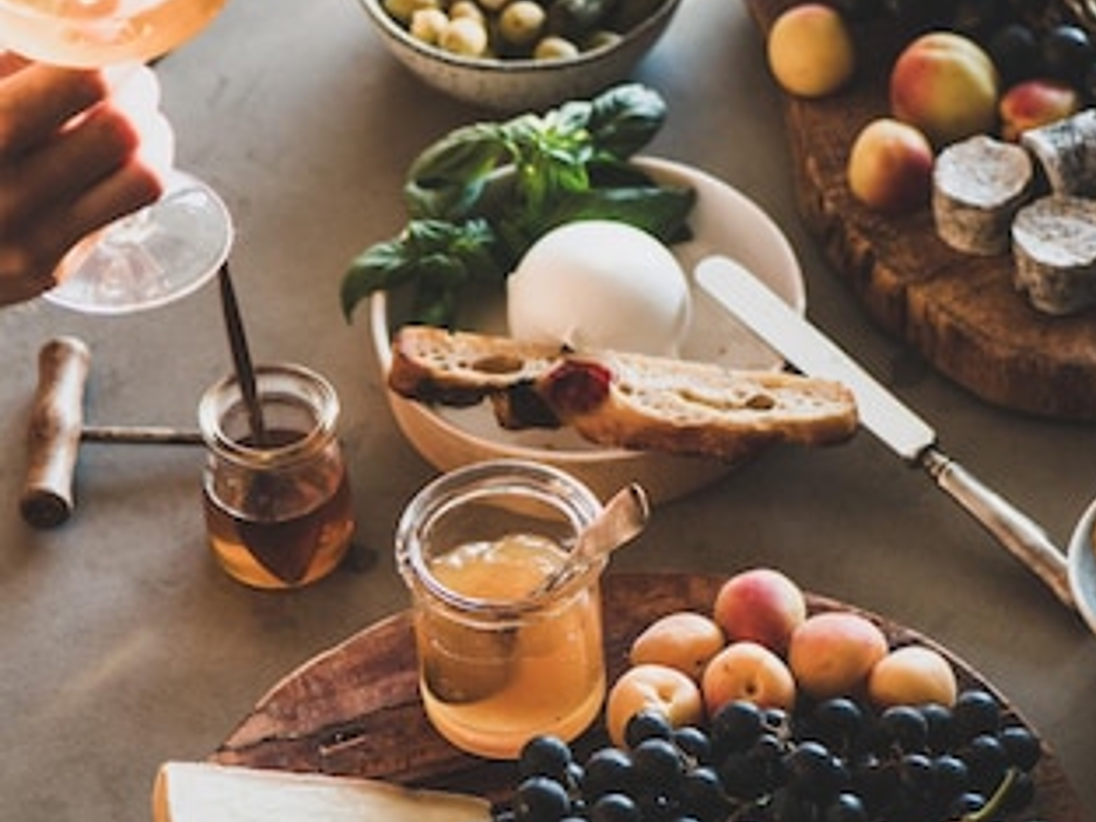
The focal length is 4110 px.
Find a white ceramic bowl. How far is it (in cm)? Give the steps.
Location: (702, 344)
Edges: (432, 463), (793, 250)
Apparent size = sqrt((793 - 432)^2 + (463 - 250)^2) = 419 px
Physical size: about 16.9 cm
Depth = focal length * physical size / apparent size = 4110 * 16.9 / 419 = 165.8 cm
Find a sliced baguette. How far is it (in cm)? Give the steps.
Location: (621, 393)
Edges: (390, 365), (856, 424)
Apparent size = sqrt((856 - 390)^2 + (424 - 365)^2) = 470 px
Physical size: about 18.0 cm
Depth = focal length * physical size / apparent size = 4110 * 18.0 / 470 = 157.4 cm
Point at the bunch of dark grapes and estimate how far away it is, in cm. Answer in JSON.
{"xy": [796, 816], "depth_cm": 142.1}
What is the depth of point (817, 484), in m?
1.614
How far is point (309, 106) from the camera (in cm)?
178.2
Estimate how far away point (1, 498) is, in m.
1.616
